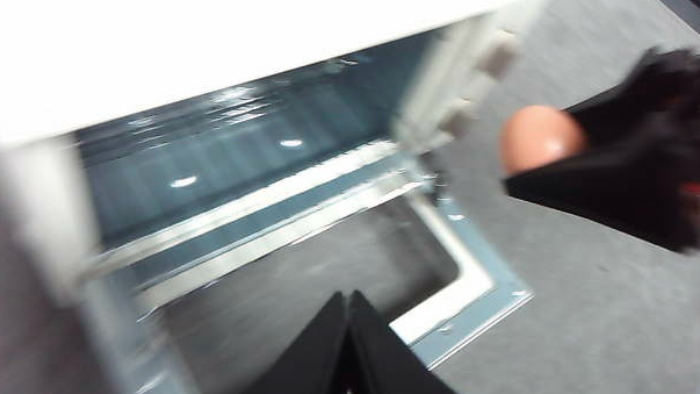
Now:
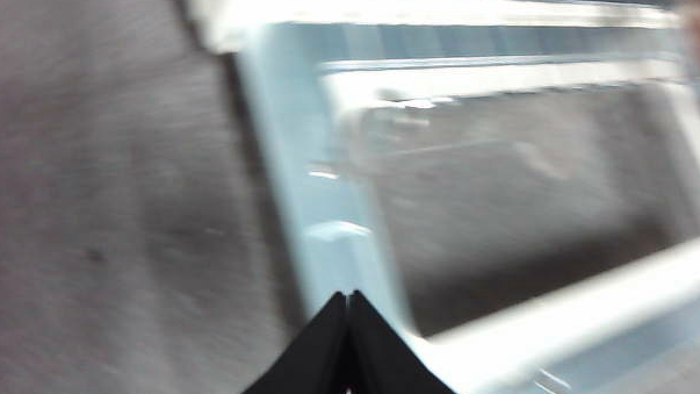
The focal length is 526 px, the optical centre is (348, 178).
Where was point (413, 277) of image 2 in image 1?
[242, 390]
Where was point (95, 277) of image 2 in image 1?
out of view
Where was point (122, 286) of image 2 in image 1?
out of view
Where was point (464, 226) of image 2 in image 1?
[276, 342]
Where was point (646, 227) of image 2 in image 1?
[424, 287]
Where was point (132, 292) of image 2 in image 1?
out of view
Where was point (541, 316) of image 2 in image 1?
hidden
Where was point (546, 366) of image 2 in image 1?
out of view
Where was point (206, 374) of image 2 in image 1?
out of view
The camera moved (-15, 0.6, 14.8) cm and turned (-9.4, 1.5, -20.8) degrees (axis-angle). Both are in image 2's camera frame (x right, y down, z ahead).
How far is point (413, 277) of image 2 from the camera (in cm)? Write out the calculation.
Match in image 1: (242, 390)
Lens distortion: small
Corrected for the turn = (242, 390) rotated by (9.4, -1.5, 20.8) degrees = (182, 247)
Shift in x = 182 - 413 = -231 px
Pixels from centre = 182 - 348 = -166 px
Depth = (focal length · move right - pixels from centre · move ahead) / shift = (526 · (-15) - (-166) · 14.8) / (-231) = (-7890 - (-2456.8)) / (-231) = -5433.2 / (-231) = 23.5 cm
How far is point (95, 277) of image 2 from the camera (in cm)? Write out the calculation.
Match in image 1: out of view, so can't triangulate
Depth ≈ 18.1 cm
